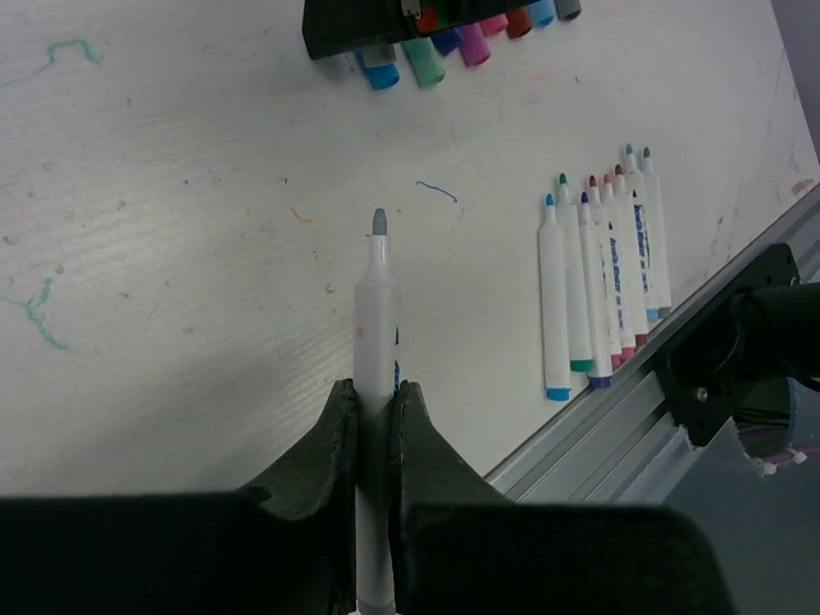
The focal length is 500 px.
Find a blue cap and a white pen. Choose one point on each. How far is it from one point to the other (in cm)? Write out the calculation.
Blue cap: pixel (554, 393), depth ≈ 26.5 cm
White pen: pixel (551, 236), depth ≈ 27.1 cm
Offset across the image ≈ 8.5 cm
Depth offset = 27.1 − 26.5 = 0.6 cm
Straight-line distance = √(offset across the image² + depth offset²) = √(8.5² + 0.6²) = 8.5 cm
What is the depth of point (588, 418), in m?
0.281
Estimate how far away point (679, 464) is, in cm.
31.6
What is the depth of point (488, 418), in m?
0.247
